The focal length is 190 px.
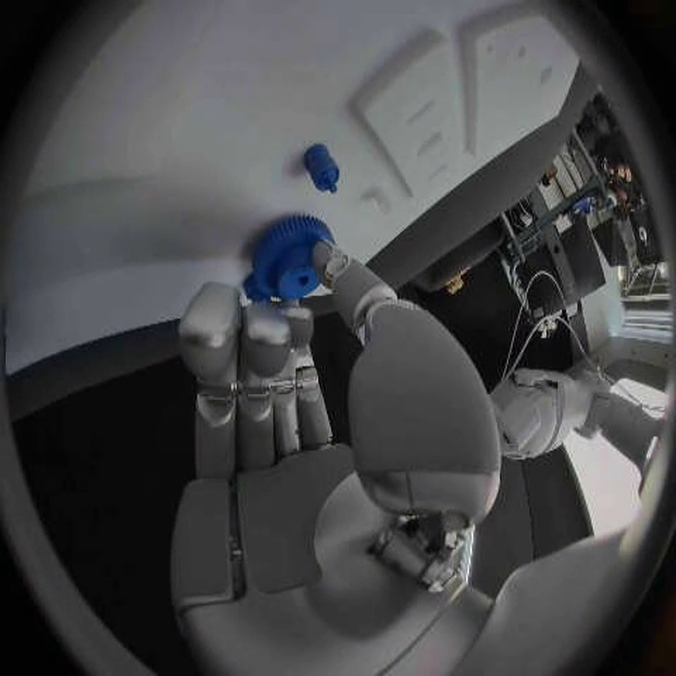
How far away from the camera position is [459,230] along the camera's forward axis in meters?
0.34

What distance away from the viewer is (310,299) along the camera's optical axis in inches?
10.83

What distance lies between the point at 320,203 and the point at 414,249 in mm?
272

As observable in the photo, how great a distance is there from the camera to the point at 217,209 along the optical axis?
7.6 centimetres

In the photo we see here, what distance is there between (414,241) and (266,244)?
26.2 cm

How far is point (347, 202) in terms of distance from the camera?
0.399ft

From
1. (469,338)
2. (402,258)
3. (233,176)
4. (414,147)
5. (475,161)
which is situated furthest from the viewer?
(469,338)

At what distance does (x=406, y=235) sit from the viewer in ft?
0.80

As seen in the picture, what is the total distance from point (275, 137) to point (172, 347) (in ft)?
0.65

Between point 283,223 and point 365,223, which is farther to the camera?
point 365,223

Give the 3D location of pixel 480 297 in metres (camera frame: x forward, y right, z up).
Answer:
(1.898, 1.822, 0.406)

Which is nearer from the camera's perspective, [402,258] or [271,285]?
[271,285]

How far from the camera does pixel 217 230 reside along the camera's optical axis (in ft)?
0.28

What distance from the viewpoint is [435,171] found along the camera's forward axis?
11.4 cm

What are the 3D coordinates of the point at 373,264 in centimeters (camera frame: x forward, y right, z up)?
(28.5, 6.5, 9.4)

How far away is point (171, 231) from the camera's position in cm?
6.7

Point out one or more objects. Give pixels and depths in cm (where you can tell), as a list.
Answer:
- small blue peg [323, 168]: 7.4 cm
- board [169, 127]

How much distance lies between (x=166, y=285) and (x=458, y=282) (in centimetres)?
190.5
